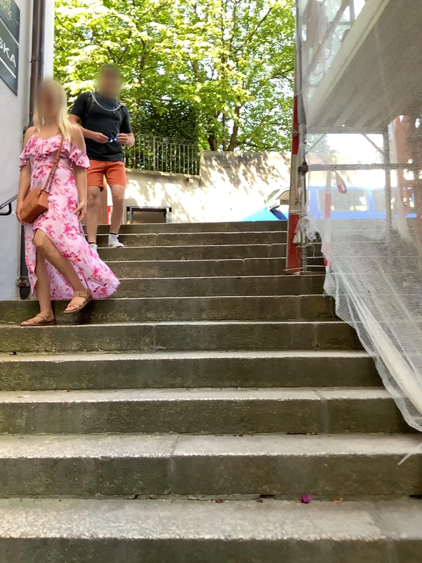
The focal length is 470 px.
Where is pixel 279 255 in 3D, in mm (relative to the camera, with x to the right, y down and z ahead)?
(593, -218, 4137)

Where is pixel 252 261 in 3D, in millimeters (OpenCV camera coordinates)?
(354, -157, 4055)

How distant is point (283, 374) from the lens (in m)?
2.58

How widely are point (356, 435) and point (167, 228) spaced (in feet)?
10.7

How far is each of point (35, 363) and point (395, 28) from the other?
2.53 meters

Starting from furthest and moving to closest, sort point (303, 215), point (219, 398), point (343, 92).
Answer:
point (303, 215), point (343, 92), point (219, 398)

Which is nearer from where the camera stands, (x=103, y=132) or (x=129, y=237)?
(x=103, y=132)

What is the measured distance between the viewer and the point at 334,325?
3.03 metres

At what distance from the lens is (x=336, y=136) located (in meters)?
3.00

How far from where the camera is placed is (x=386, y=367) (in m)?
2.27

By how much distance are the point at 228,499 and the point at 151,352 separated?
3.75ft

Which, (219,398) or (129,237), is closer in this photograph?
(219,398)

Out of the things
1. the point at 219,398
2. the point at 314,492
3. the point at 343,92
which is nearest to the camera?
the point at 314,492

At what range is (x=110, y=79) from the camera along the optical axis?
4.27m

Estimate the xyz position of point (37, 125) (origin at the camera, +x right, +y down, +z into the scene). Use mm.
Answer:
(-1202, -1064, 3230)

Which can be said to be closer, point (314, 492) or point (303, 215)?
point (314, 492)

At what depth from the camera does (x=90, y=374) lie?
2646mm

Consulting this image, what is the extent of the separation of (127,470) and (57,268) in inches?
63.9

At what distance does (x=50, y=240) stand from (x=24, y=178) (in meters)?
0.63

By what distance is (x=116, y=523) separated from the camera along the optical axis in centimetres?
170

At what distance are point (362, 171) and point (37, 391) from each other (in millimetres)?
2122

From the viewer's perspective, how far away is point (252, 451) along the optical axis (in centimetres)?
194

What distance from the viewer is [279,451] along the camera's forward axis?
1.94 m
